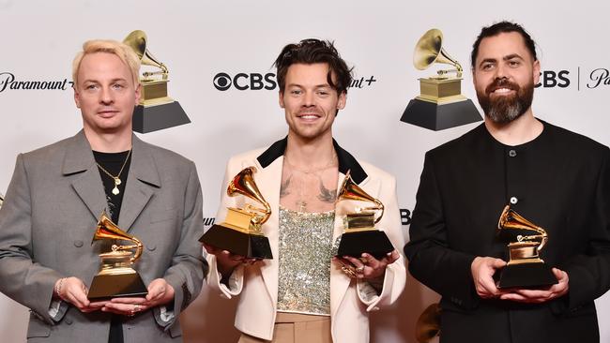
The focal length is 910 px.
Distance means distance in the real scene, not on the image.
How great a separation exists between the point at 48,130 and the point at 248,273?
4.43 feet

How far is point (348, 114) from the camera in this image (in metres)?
3.82

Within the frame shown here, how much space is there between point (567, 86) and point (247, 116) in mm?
1349

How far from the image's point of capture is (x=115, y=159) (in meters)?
2.84

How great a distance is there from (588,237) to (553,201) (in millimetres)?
162

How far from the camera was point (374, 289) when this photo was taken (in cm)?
292

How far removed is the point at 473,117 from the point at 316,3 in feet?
2.69

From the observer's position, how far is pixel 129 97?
2809 mm

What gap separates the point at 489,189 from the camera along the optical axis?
2816mm

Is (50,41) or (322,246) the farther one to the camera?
(50,41)

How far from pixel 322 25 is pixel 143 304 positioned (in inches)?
65.6

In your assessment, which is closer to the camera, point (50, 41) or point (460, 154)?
point (460, 154)

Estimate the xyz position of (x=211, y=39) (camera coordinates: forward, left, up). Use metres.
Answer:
(3.82, 0.39, 0.56)

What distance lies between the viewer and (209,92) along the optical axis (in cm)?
382

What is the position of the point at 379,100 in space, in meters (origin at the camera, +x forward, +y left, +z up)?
(3.81, -0.31, 0.30)

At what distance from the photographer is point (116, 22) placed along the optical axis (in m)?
3.83

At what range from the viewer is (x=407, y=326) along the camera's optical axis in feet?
12.5

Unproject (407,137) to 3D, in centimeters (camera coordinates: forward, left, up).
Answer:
(381, -43, 14)

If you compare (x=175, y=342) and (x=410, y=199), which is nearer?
(x=175, y=342)

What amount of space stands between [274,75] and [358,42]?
38 cm

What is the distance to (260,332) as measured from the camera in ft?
9.33
